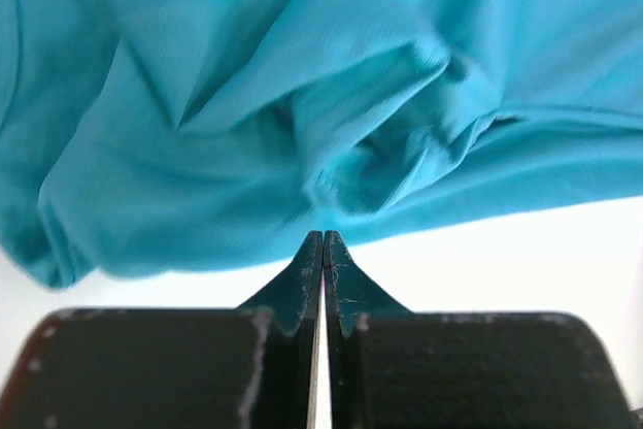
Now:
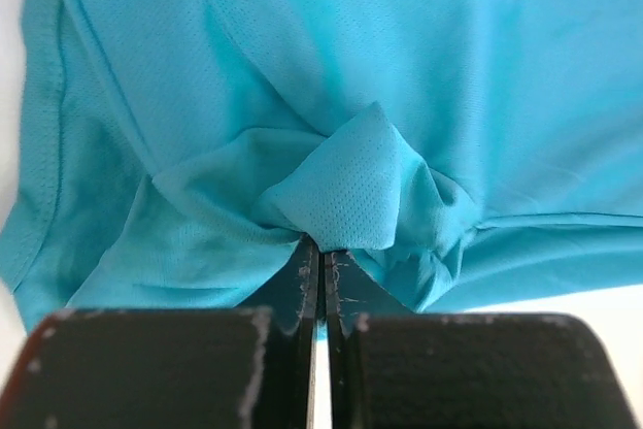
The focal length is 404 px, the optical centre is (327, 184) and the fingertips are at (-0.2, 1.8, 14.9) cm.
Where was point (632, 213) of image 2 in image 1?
out of view
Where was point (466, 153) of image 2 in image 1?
[486, 25]
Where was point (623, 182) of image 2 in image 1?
[641, 78]
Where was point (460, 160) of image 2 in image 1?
[479, 33]
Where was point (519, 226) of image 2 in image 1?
[538, 117]
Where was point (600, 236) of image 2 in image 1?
[615, 138]
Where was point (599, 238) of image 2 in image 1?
[614, 141]
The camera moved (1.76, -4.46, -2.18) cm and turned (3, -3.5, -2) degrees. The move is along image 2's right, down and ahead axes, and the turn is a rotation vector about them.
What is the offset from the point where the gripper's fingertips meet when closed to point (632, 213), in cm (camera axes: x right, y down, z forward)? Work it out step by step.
Match in image 1: out of view, so can't triangulate
Estimated depth ≈ 26.4 cm
Right of the camera ≈ 20.2 cm
Down from the camera ≈ 2.0 cm
From the fingertips = (right, down, depth) - fingertips = (20.2, 2.0, 26.4) - (-0.2, 1.8, 14.9) = (20.4, 0.2, 11.5) cm
If I closed now, would that point be between the fingertips? no
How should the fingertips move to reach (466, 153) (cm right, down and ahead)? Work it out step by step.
Match in image 1: (486, 25)
Lens distortion: small
Corrected for the turn = (486, 25) rotated by (-3, 3.5, 2) degrees = (517, 51)
Shift in y = 51 - 153 = -102 px
Pixels from centre = 51 - 184 = -133 px
Depth = (focal length × move down - pixels from centre × move ahead) / shift = (404 × (-4.46) - (-133) × (-2.18)) / (-102) = (-1801.84 - 289.94) / (-102) = -2091.78 / (-102) = 20.5 cm
Right of the camera = (x - centre x) × depth / focal length = (466 - 327) × 20.5 / 404 = 7.1 cm
Down from the camera = (y - centre y) × depth / focal length = (153 - 184) × 20.5 / 404 = -1.6 cm
From the fingertips = (right, down, depth) - fingertips = (7.1, -1.6, 20.5) - (-0.2, 1.8, 14.9) = (7.3, -3.4, 5.6) cm
If I closed now, would that point be between the fingertips? no
